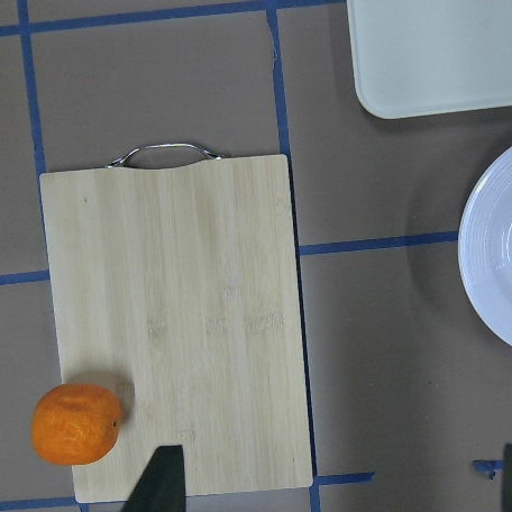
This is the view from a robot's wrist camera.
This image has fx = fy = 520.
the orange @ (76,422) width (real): 77 mm
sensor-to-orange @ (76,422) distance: 457 mm
